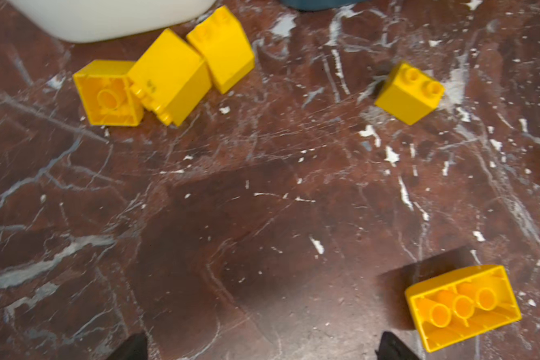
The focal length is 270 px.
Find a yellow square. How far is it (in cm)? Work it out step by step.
Position in the image: (219, 39)
Edges: (206, 59), (246, 36)
Size in the image = sqrt((246 - 206)^2 + (59 - 36)^2) = 46 px
Real size: about 3.1 cm
Depth = focal length * real size / size in the image = 270 * 3.1 / 46 = 18.2 cm
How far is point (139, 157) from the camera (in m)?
0.19
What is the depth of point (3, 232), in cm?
18.3
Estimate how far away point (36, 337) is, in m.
0.18
